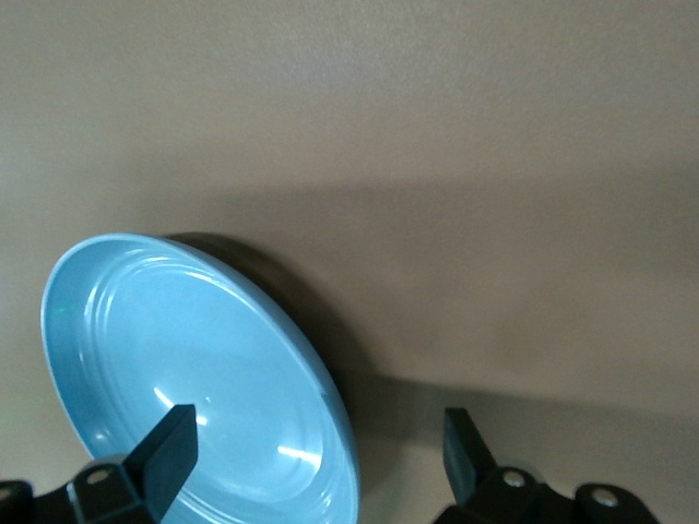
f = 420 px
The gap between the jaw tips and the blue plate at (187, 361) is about 0.101 meters.
